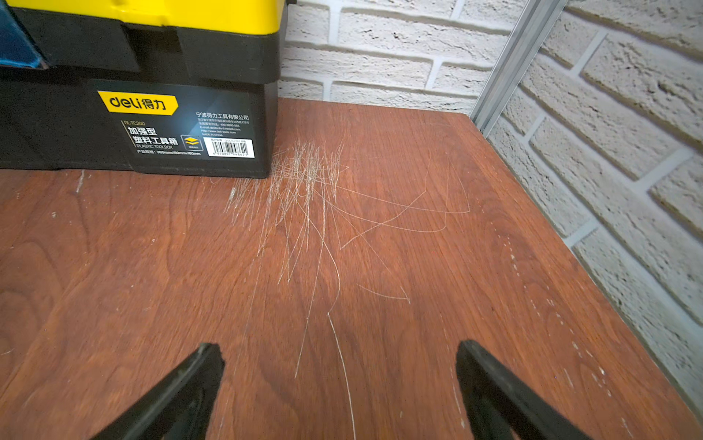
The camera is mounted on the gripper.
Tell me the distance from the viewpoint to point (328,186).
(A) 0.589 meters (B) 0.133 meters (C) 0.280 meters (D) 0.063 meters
(C)
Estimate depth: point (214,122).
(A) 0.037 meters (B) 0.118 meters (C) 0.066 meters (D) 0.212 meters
(D)
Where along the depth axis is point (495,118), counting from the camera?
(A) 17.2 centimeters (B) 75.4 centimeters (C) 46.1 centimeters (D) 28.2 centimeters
(C)
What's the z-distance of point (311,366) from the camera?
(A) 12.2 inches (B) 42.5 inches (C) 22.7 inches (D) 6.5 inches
(D)
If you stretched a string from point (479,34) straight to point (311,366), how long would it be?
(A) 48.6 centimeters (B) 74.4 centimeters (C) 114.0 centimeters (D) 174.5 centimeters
(A)
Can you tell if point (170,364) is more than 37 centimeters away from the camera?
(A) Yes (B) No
(B)
